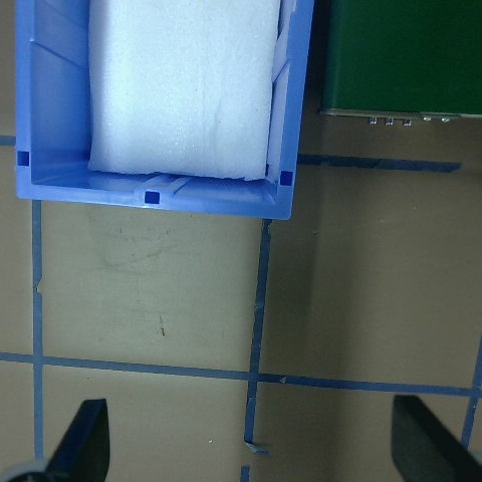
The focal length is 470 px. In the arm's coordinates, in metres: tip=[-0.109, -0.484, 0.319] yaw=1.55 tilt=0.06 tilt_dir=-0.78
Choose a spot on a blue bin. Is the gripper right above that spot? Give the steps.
Blue bin: at (52, 74)
Spot straight below the gripper: (237, 248)
Gap right in the picture ≈ -0.140 m
Gap up in the picture ≈ 0.156 m
Picture right, in the arm's axes = (cos(yaw), sin(yaw)) = (cos(1.55), sin(1.55)) = (0.021, 1.000)
Picture up, in the arm's axes = (-sin(yaw), cos(yaw)) = (-1.000, 0.021)
Move = gap right × picture right + gap up × picture up = -0.140 × (0.021, 1.000) + 0.156 × (-1.000, 0.021) = (-0.159, -0.137) m
Goal = tip + move = (-0.109, -0.484) + (-0.159, -0.137) = (-0.268, -0.621) m
Distance to move = √((-0.159)² + (-0.137)²) = 0.210 m
Lined up (within 0.02 m)? 0.210 ≥ 0.02, so no
